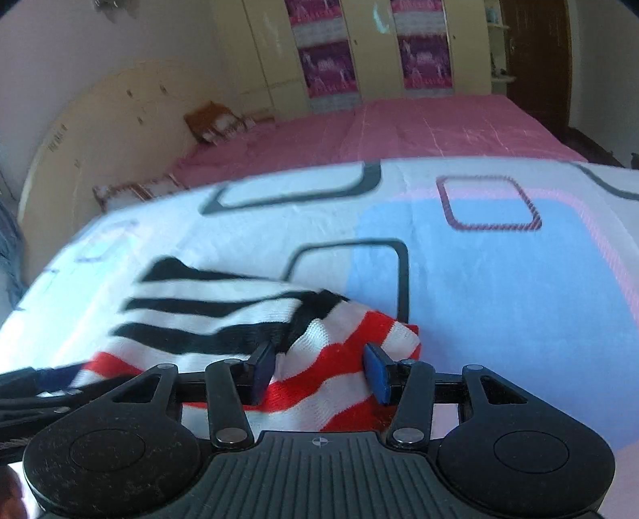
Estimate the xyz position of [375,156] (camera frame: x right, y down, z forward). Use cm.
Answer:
(18.6, -34.6, 95.1)

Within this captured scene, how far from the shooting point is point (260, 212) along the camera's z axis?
0.363 meters

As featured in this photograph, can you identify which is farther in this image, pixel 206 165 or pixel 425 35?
pixel 425 35

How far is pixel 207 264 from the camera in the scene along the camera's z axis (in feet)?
0.999

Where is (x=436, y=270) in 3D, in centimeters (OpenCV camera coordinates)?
(9.4, 0.8, 23.0)

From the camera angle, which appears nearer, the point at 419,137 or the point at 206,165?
the point at 419,137

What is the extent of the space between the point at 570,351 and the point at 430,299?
0.380 ft

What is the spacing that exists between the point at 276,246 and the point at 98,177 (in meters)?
1.053

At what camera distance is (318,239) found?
296 millimetres

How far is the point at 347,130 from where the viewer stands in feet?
4.236

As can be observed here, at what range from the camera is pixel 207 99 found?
5.345ft

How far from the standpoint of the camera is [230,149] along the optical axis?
4.691 ft

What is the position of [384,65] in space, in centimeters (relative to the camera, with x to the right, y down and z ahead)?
(45.9, -140.2, 178.9)

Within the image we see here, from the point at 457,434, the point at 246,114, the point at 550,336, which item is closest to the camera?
the point at 457,434

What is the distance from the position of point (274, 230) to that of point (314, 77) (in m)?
2.063

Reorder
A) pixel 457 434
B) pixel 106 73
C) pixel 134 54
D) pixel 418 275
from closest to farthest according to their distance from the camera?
pixel 457 434
pixel 418 275
pixel 106 73
pixel 134 54

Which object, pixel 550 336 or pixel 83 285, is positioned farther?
pixel 83 285

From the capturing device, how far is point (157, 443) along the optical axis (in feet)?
0.152

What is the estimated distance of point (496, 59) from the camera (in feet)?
5.923

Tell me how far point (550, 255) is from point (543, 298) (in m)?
0.055

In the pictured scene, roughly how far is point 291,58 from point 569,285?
2.255 metres

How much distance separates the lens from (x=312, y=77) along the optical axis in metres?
1.915

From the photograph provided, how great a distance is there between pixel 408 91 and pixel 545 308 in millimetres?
2195
